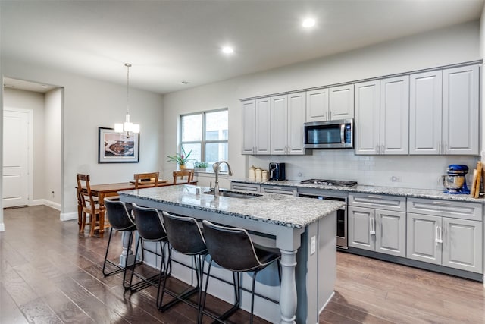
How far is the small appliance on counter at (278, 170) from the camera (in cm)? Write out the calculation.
Opposite edges: (277, 162), (277, 180)
Real size: about 32.4 cm
Size in pixels = 180 - 162 = 18 px
Focal length: about 270 px
Distance from the camera = focal length * real size / size in pixels = 270 * 32.4 / 18 = 486.0 cm
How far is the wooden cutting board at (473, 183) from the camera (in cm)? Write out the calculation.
Opposite edges: (475, 169), (471, 197)
Real size: about 30.2 cm
Size in pixels = sqrt((475 - 471)^2 + (197 - 169)^2) = 28 px
Distance from the camera = focal length * real size / size in pixels = 270 * 30.2 / 28 = 291.2 cm
